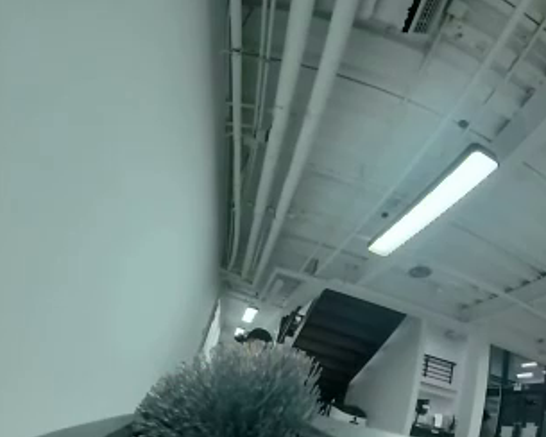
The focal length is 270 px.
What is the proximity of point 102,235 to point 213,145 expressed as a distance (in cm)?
106.9

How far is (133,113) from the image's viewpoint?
64.8cm

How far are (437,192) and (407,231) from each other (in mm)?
411

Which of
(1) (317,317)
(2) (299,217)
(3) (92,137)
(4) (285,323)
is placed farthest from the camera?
(4) (285,323)

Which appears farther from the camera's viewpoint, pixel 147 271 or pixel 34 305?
pixel 147 271

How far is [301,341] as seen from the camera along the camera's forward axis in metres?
3.818

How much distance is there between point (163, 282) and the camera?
120.9 cm

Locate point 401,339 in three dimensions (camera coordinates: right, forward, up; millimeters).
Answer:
(1818, 3399, -1545)

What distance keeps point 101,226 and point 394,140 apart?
5.734 ft

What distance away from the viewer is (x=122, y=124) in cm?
60.8

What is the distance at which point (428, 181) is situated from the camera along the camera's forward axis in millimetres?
1905

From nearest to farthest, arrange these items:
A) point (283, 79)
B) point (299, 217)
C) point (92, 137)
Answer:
point (92, 137), point (283, 79), point (299, 217)

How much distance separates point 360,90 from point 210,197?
3.668ft

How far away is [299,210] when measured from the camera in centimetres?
255.4

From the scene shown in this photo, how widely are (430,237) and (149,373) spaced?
248.7cm

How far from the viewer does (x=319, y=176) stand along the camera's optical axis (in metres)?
2.165

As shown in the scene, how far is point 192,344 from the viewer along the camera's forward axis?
8.295 ft

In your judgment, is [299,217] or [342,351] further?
[342,351]

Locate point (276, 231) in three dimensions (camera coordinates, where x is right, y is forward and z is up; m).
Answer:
(0.032, 2.286, -0.109)

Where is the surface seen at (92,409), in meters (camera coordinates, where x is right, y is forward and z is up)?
(-0.595, 0.628, -0.629)

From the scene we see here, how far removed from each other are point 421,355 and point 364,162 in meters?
2.563

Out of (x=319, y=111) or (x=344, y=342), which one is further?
(x=344, y=342)

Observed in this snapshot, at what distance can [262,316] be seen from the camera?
178.91 inches
